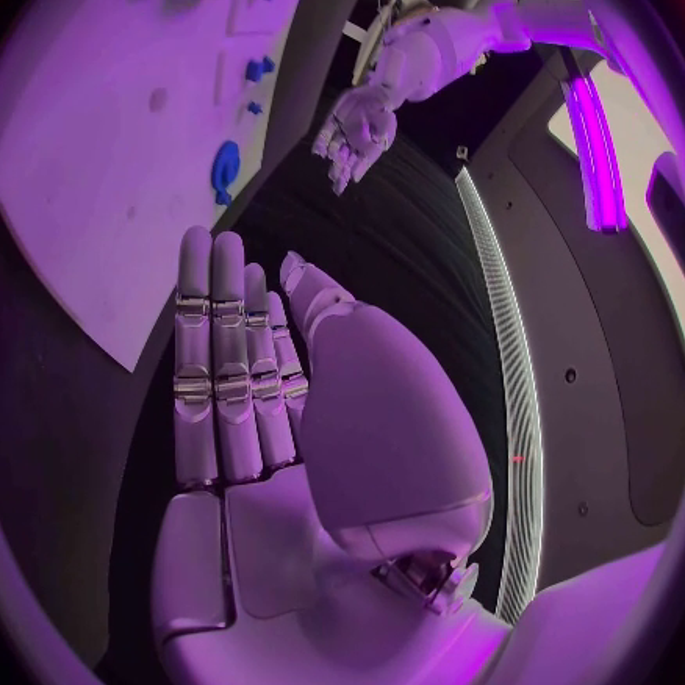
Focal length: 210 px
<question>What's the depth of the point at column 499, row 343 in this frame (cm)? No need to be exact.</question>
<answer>About 138 cm from the camera.</answer>
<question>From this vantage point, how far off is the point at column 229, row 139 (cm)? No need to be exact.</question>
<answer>Roughly 21 cm.</answer>
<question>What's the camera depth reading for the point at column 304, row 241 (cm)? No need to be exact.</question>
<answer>76 cm from the camera.</answer>
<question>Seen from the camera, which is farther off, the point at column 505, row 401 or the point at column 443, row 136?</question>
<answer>I think the point at column 443, row 136.</answer>
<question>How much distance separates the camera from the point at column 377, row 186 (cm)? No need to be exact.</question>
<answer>It's roughly 119 cm from the lens.</answer>
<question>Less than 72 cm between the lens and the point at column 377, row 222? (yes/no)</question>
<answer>no</answer>
